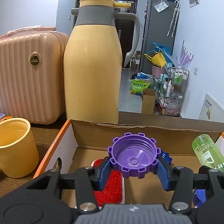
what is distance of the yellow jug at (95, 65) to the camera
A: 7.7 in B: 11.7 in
B
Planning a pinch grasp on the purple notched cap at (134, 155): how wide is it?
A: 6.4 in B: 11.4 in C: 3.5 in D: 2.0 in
D
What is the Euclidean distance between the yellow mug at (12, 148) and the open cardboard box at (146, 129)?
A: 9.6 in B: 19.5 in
A
